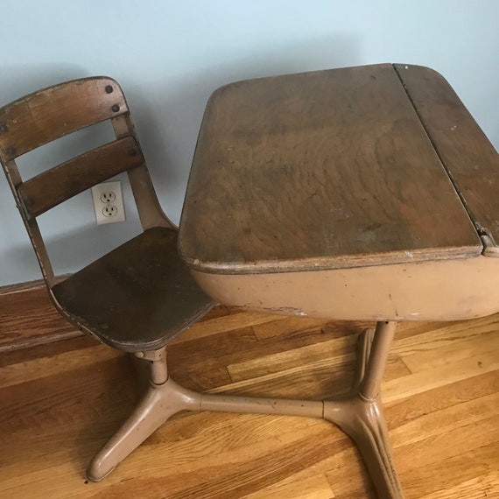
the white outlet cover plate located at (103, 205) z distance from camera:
2073 mm.
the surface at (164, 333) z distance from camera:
1686 mm.
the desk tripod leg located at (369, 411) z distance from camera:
1921 mm.
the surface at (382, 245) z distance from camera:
1367 mm.
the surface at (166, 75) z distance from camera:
1923 mm.
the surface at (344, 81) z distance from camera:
1747 mm.
